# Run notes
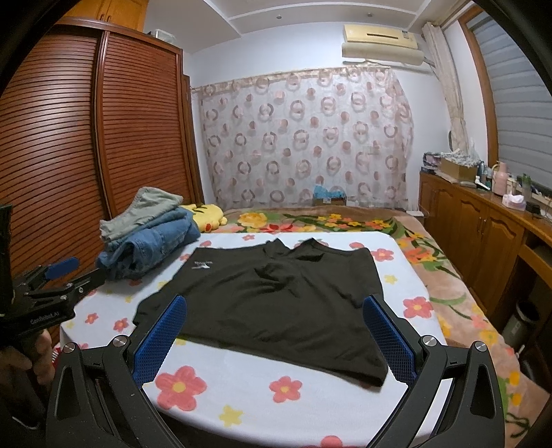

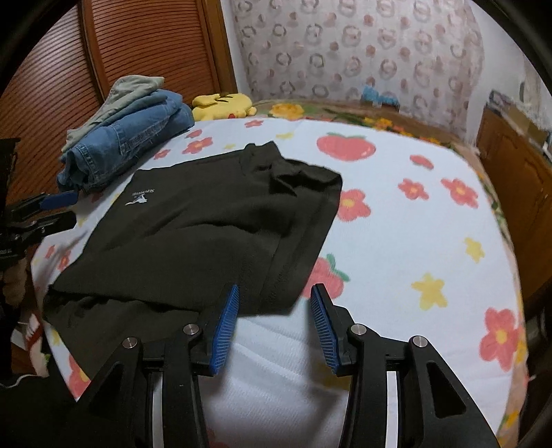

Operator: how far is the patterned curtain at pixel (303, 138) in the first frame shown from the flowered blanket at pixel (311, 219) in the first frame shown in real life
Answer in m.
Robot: 1.00 m
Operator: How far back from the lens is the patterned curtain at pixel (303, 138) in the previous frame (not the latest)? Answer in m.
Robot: 1.87 m
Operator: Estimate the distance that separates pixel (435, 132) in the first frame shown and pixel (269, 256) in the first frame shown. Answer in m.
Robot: 2.10 m
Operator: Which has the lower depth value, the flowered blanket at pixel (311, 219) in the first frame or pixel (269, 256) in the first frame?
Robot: Pixel (269, 256) in the first frame
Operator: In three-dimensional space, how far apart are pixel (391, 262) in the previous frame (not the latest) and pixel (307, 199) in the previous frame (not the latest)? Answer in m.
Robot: 1.80 m
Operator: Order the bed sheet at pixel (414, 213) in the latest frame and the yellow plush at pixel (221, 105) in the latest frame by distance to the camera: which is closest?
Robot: The bed sheet
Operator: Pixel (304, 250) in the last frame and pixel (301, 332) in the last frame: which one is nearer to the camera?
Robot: Pixel (301, 332) in the last frame
